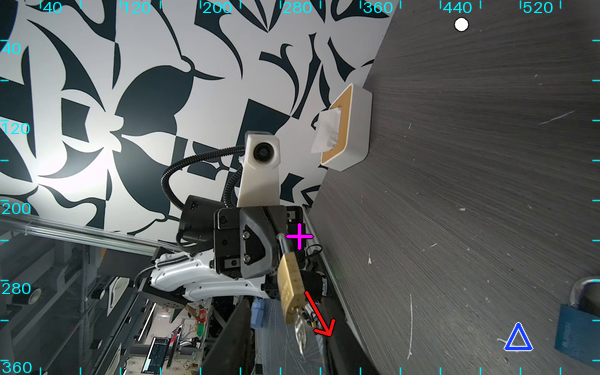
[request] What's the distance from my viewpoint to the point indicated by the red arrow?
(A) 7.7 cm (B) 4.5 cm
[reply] A
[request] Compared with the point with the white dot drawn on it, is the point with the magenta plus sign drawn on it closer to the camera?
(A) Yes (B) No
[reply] A
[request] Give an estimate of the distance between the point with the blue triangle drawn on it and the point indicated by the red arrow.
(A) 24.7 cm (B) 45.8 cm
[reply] A
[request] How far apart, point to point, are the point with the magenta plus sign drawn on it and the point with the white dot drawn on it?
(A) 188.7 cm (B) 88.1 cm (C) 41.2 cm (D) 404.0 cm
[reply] C
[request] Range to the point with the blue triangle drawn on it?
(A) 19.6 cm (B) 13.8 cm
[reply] A
